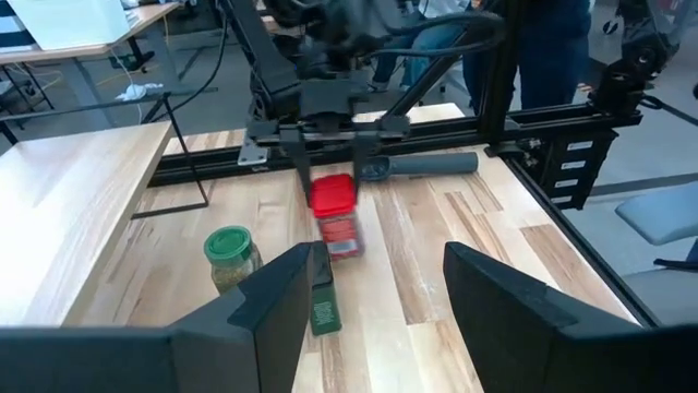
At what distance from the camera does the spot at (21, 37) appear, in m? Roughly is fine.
It's 1.88 meters away.
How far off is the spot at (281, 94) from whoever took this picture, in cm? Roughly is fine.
Close to 36 centimeters.
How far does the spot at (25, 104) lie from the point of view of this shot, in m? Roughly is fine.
Approximately 3.10 meters.
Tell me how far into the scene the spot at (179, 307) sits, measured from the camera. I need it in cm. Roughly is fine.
It's 41 centimeters away.
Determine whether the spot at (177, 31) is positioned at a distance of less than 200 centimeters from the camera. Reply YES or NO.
NO.
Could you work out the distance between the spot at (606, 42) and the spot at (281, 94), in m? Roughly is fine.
Approximately 3.83 meters.
